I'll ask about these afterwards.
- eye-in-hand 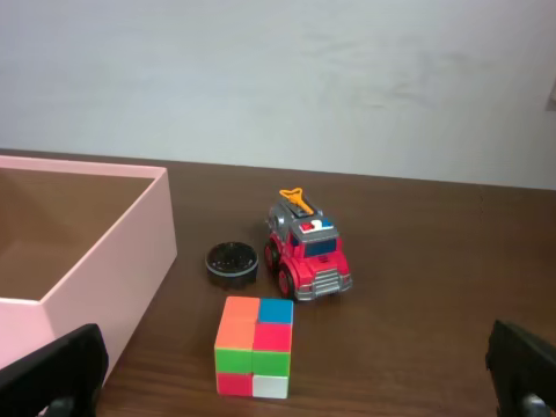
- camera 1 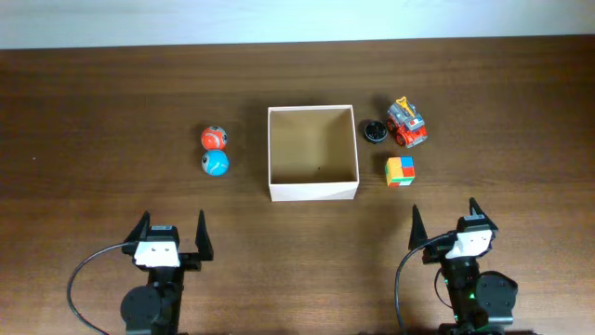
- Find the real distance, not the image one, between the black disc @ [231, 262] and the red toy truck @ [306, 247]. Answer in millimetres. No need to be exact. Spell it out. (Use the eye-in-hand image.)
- eighty-three millimetres
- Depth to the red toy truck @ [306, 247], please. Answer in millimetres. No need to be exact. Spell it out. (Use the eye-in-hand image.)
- three hundred thirty-seven millimetres
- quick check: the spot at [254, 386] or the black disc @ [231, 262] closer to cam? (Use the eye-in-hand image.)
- the spot at [254, 386]
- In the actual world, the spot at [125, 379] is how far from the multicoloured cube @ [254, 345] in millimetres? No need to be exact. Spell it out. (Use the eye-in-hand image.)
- one hundred six millimetres
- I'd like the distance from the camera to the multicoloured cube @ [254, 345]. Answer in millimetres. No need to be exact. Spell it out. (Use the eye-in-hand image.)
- two hundred forty-nine millimetres
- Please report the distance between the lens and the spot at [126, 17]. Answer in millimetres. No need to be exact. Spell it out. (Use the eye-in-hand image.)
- five hundred fifty-two millimetres
